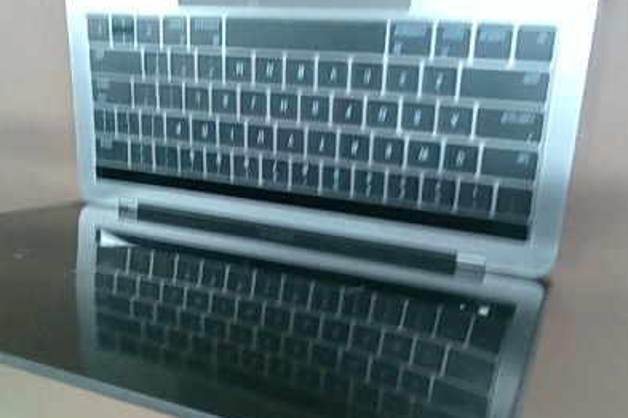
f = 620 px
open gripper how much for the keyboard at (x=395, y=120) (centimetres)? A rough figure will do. 10 centimetres
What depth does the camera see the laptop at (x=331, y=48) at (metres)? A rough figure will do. 0.32 metres
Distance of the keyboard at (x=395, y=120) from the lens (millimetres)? 315 millimetres
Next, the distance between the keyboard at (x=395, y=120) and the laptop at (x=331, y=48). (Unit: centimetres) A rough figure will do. 5 centimetres
